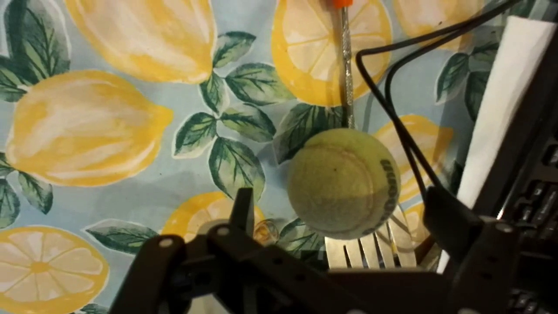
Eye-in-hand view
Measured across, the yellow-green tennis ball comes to 60 millimetres.
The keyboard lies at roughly 236 millimetres from the camera.
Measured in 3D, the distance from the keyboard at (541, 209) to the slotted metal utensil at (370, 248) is 129 millimetres.
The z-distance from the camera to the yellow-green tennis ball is 162 millimetres.
